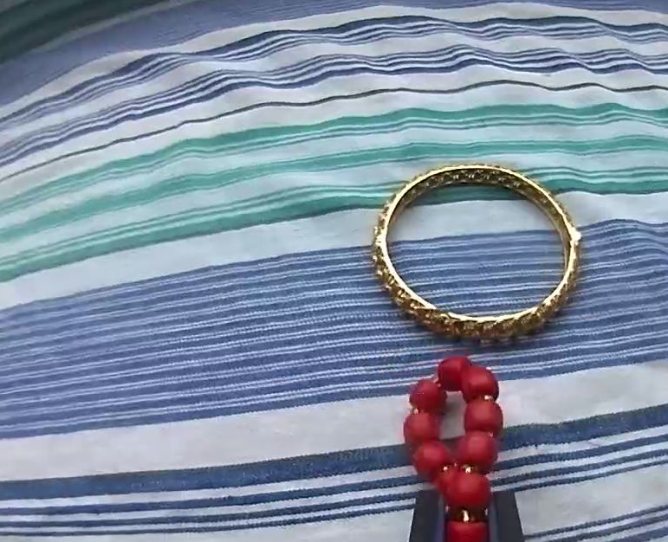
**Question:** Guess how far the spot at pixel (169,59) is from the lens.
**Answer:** Measured from the camera, the spot at pixel (169,59) is 25.2 centimetres away.

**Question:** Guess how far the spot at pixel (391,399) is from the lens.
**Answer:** Measured from the camera, the spot at pixel (391,399) is 14.3 centimetres away.

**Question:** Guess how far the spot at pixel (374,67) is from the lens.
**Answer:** Measured from the camera, the spot at pixel (374,67) is 22.4 centimetres away.

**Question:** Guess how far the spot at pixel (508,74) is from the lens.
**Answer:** Measured from the camera, the spot at pixel (508,74) is 21.4 centimetres away.

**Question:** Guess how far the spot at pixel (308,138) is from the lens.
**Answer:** Measured from the camera, the spot at pixel (308,138) is 20.3 centimetres away.

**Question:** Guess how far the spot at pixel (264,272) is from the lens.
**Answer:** Measured from the camera, the spot at pixel (264,272) is 17.1 centimetres away.

